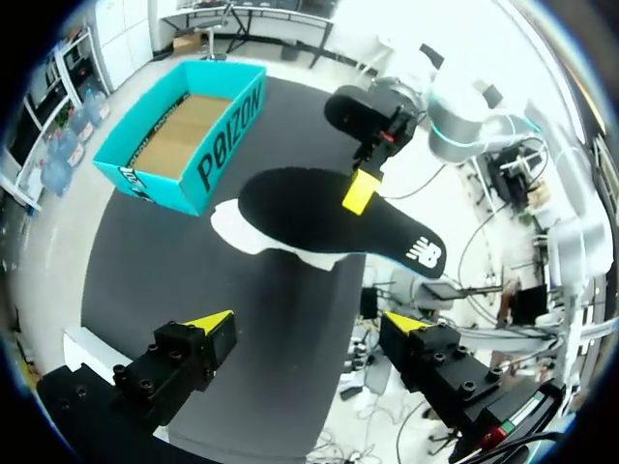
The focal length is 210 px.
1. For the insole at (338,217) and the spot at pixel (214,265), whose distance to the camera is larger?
the spot at pixel (214,265)
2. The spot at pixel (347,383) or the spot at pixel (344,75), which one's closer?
the spot at pixel (347,383)
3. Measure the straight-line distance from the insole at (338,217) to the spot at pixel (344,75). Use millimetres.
2797 millimeters
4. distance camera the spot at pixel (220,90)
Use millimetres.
472 millimeters
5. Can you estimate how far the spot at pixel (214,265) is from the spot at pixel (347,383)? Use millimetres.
1107 millimeters
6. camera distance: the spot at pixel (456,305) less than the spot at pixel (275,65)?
yep
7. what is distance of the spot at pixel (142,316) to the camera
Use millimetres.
315 millimeters
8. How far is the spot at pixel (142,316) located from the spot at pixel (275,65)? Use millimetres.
2661 millimeters
